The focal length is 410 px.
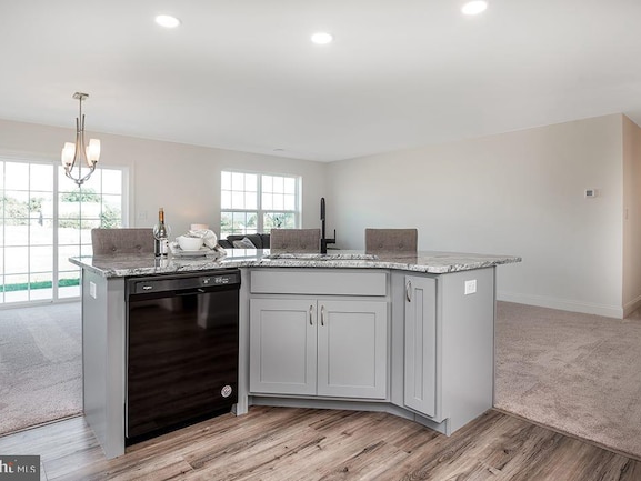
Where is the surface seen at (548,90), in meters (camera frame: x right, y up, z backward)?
(2.15, 1.41, -3.85)

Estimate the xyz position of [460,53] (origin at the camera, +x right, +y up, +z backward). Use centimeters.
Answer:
(104, 138, -301)

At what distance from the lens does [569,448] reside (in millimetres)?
2002

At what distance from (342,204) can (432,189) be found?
86.3 inches

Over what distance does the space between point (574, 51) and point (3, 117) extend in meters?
6.03

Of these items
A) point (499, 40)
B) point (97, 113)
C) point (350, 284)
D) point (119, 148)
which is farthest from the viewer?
point (119, 148)

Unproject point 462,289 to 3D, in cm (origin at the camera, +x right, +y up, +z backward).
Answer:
(76, -26, -218)

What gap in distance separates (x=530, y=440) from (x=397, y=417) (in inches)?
26.6

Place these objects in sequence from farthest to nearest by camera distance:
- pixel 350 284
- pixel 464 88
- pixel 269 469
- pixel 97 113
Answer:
1. pixel 97 113
2. pixel 464 88
3. pixel 350 284
4. pixel 269 469

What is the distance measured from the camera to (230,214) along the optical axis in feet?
24.0

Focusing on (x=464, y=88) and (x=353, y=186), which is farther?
(x=353, y=186)

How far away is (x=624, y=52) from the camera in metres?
2.98

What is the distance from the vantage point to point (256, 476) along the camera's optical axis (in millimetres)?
1758

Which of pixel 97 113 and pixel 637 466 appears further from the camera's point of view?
pixel 97 113

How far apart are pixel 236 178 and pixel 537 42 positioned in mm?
5493

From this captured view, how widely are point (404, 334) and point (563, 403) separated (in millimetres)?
1165

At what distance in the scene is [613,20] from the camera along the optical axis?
252 centimetres

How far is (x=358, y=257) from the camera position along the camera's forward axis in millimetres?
2490

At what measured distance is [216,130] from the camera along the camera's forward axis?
5.63 m

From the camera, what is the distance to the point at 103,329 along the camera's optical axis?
190cm

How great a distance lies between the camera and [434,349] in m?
2.07

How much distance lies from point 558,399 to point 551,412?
235mm
